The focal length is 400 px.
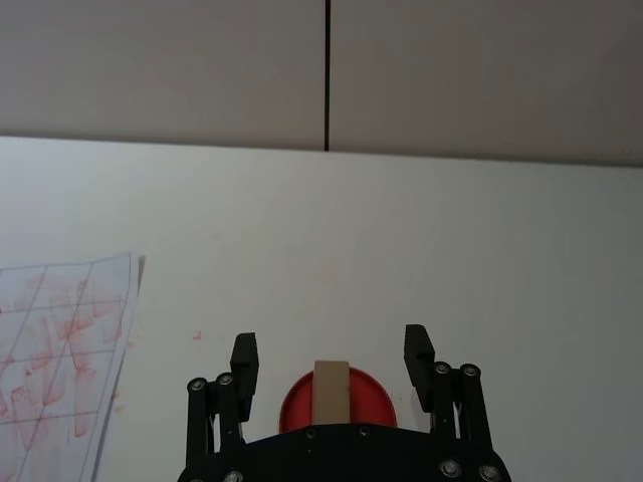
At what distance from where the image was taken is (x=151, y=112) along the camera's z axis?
418mm

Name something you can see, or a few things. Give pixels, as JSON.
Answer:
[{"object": "stamp", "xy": [332, 399]}]

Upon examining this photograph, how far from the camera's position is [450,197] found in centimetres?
35.2

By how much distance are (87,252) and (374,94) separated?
289 millimetres

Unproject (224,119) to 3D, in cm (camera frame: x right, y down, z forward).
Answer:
(-10.5, -12.8, 41.6)

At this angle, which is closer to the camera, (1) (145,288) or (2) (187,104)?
(1) (145,288)

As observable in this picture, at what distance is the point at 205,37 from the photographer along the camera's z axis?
0.364 m

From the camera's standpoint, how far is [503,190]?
361 millimetres

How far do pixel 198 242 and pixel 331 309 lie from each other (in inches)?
4.67

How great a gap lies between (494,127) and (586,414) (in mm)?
272

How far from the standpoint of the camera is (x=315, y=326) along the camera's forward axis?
269mm

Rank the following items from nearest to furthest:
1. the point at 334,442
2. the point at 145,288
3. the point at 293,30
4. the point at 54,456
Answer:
1. the point at 334,442
2. the point at 54,456
3. the point at 145,288
4. the point at 293,30

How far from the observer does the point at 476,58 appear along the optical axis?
0.357 meters

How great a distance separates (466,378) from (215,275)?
0.201 m

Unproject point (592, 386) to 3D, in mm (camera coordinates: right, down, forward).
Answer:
(175, 95, 254)

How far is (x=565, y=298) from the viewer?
0.955 feet

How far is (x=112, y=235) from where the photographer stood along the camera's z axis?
0.311m

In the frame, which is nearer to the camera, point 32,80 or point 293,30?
point 293,30
